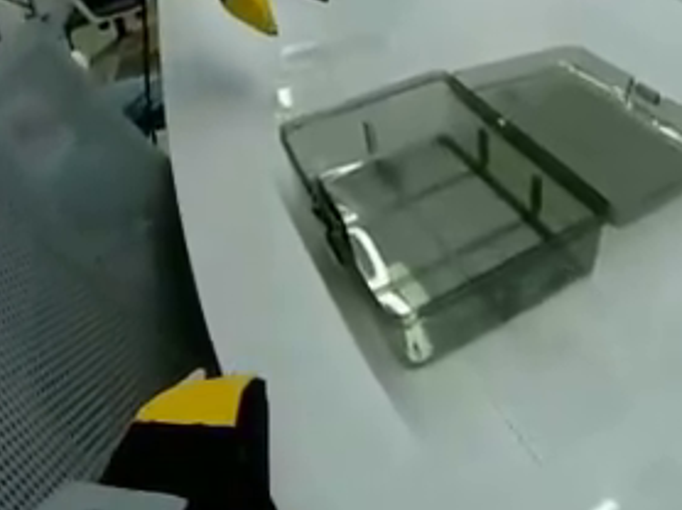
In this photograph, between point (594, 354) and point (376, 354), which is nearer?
point (594, 354)

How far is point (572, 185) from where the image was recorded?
0.230 m

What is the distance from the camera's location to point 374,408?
22.2 cm

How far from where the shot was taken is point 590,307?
228mm

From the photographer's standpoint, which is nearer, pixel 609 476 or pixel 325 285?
pixel 609 476

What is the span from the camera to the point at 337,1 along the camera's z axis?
557mm

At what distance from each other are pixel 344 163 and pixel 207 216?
9.7cm

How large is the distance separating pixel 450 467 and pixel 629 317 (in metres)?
0.111

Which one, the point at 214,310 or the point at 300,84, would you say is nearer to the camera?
the point at 214,310

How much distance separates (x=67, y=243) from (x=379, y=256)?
0.580ft

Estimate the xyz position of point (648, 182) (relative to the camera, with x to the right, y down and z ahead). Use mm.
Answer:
(162, -35, 238)

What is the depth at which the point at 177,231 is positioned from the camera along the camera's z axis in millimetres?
359

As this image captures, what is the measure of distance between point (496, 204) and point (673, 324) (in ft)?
0.398

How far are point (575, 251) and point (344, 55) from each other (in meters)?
0.317

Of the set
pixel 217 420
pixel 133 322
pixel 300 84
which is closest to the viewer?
pixel 217 420

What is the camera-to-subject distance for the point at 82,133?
315 millimetres

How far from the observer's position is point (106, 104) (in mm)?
354

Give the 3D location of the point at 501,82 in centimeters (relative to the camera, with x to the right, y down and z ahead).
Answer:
(10.7, -11.7, 32.4)

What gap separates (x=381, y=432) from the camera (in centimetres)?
21.3

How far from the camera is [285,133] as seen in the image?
0.974ft

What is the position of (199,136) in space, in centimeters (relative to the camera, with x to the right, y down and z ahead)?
(-11.7, -8.9, 40.2)

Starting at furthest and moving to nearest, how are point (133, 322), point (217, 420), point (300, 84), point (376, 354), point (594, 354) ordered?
1. point (300, 84)
2. point (133, 322)
3. point (376, 354)
4. point (594, 354)
5. point (217, 420)

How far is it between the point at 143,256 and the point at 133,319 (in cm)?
5.6
